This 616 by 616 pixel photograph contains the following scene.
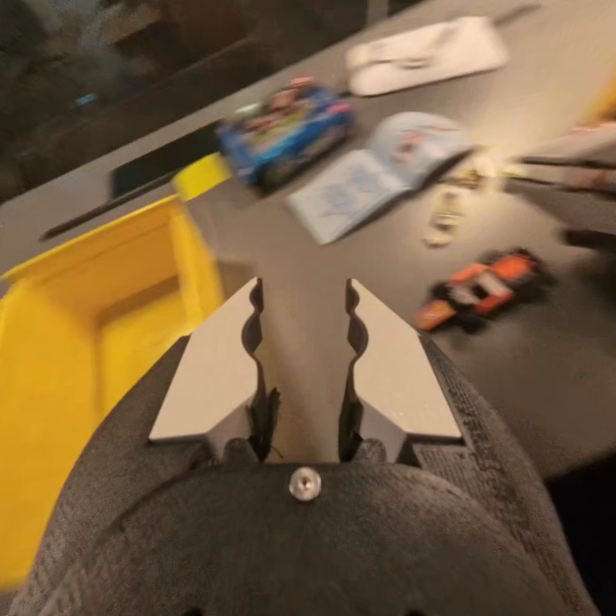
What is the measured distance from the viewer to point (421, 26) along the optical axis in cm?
49.4

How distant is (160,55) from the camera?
213.2 cm

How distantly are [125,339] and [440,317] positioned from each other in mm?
394

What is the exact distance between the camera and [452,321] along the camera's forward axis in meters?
0.275

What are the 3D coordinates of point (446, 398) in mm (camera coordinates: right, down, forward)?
(38, 25, 71)

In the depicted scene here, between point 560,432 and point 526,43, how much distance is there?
0.583 m

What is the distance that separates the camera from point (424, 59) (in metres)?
0.438

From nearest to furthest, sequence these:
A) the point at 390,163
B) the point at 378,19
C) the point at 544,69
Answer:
the point at 390,163, the point at 544,69, the point at 378,19

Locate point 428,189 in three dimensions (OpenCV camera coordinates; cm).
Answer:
(16.2, -15.9, 34.7)

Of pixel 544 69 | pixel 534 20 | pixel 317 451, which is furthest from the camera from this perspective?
pixel 534 20

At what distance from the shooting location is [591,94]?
351 mm

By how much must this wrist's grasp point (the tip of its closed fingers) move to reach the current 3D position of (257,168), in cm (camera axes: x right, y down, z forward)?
(-7.4, -18.7, 22.2)

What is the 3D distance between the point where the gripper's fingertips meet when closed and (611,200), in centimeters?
20.3

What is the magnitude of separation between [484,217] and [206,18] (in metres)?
2.832

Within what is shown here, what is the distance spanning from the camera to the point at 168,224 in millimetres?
314

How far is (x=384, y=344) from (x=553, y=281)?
0.294m

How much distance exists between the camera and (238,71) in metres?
1.933

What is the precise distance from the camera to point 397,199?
0.350 meters

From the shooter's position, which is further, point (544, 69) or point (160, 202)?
point (544, 69)

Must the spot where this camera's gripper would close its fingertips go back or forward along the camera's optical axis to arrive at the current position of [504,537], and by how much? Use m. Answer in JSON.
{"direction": "back", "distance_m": 0.108}

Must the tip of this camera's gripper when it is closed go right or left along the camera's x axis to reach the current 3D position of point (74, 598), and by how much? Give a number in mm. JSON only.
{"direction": "left", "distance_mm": 34}

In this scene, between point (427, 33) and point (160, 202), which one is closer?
point (160, 202)

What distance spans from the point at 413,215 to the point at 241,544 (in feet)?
1.199

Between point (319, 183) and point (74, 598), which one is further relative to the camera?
point (319, 183)

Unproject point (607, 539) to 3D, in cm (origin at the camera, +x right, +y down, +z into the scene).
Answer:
(26.0, 20.1, 22.4)

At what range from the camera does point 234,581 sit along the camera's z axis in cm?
3.9

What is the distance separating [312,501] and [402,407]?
33 millimetres
